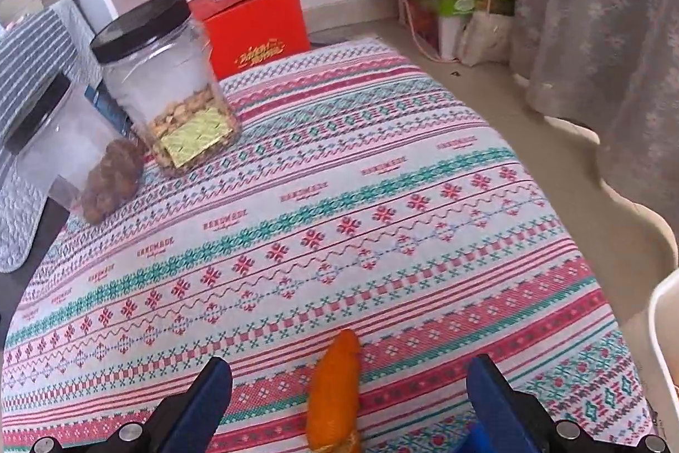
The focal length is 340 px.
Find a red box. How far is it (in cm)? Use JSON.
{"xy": [257, 26], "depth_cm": 57.8}
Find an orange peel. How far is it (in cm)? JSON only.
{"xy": [334, 410], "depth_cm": 17.3}
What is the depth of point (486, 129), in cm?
28.4
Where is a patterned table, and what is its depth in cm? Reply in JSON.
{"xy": [412, 215], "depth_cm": 24.8}
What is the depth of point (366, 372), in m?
0.203
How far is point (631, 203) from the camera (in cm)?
51.4
